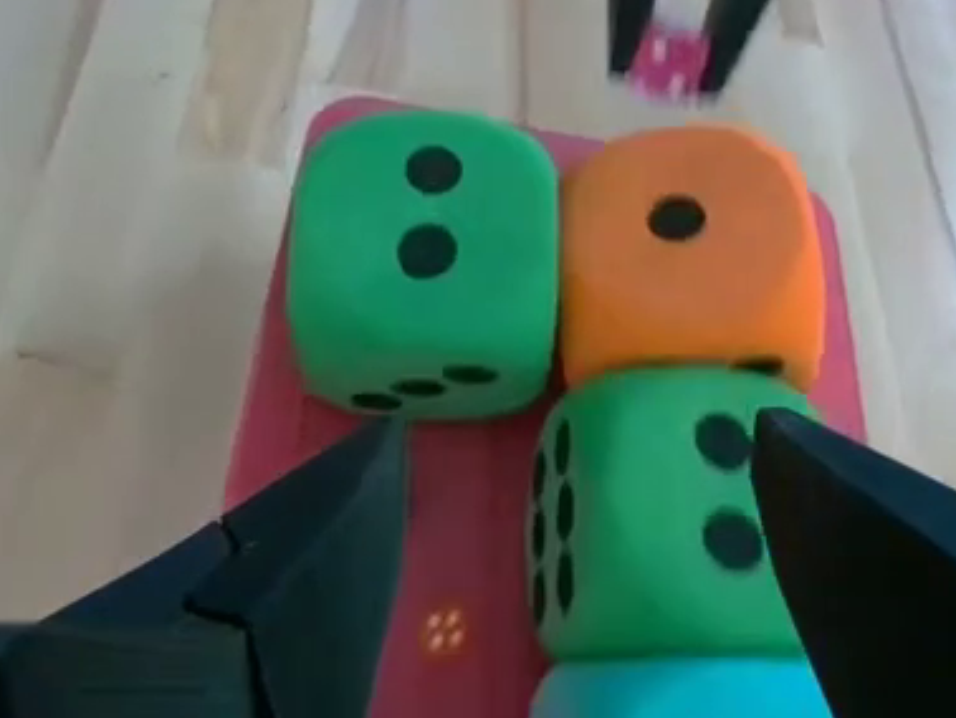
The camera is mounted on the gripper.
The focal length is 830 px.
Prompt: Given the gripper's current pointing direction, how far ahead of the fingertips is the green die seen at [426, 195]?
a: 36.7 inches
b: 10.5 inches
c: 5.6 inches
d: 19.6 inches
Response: c

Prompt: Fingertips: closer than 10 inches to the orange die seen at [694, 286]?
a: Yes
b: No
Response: a

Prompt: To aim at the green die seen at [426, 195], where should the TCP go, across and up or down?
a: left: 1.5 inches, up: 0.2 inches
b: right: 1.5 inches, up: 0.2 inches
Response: a

